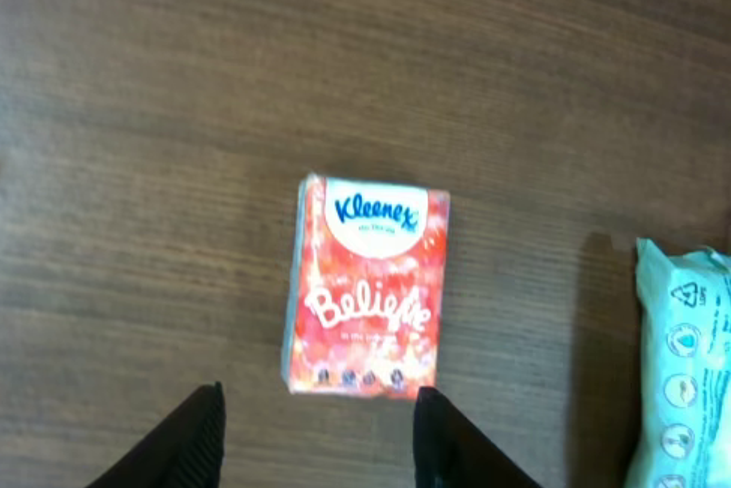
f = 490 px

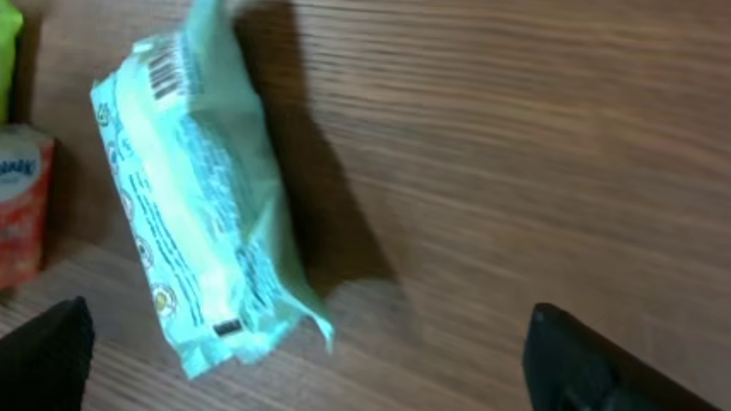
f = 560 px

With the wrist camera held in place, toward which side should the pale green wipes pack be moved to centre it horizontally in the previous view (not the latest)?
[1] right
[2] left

2

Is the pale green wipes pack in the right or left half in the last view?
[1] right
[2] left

2

